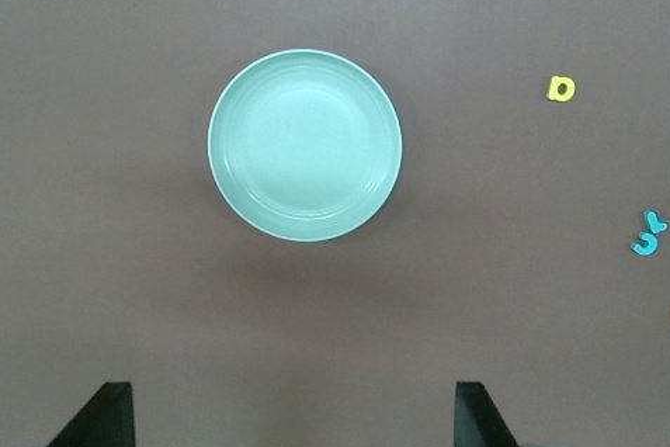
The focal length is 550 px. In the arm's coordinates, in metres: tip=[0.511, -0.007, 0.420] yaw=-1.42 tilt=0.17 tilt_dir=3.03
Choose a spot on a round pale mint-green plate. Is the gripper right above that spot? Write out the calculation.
Round pale mint-green plate: at (305, 131)
Spot straight below the gripper: (337, 146)
Error right in the image ≈ -0.034 m
Error up in the image ≈ 0.016 m
Image right, in the arm's axes = (cos(yaw), sin(yaw)) = (cos(-1.42), sin(-1.42)) = (0.150, -0.989)
Image up, in the arm's axes = (-sin(yaw), cos(yaw)) = (0.989, 0.150)
Move = error right × image right + error up × image up = -0.034 × (0.150, -0.989) + 0.016 × (0.989, 0.150) = (0.011, 0.036) m
New position = tip + move = (0.511, -0.007) + (0.011, 0.036) = (0.522, 0.029) m
Length of the move = √(0.011² + 0.036²) = 0.038 m
Lined up (within 0.02 m)? 0.038 ≥ 0.02, so no
